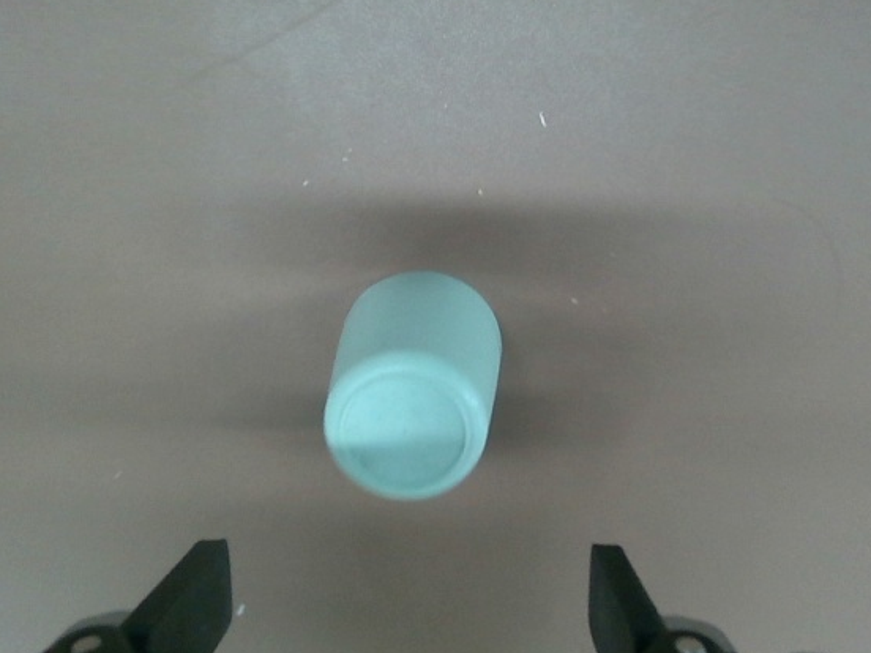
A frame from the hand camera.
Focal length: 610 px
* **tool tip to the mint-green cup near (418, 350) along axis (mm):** 50
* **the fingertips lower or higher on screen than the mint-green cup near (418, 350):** lower
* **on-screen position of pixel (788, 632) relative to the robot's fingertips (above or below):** below
